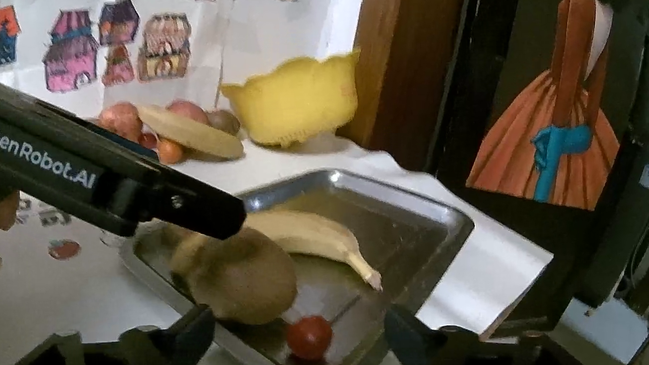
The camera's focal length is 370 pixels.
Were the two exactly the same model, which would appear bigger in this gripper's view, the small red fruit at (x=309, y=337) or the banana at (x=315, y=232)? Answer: The small red fruit.
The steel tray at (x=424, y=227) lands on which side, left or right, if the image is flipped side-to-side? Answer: Left.
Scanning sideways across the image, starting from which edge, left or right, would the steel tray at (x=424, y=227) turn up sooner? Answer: Right.
